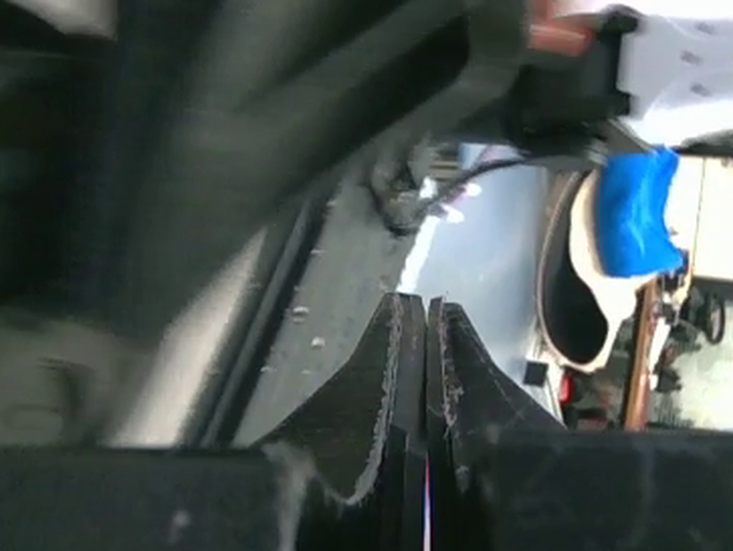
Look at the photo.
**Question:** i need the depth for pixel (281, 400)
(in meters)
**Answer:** 0.407

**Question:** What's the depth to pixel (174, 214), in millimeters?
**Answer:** 118

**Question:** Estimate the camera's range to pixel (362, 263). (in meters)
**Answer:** 0.469

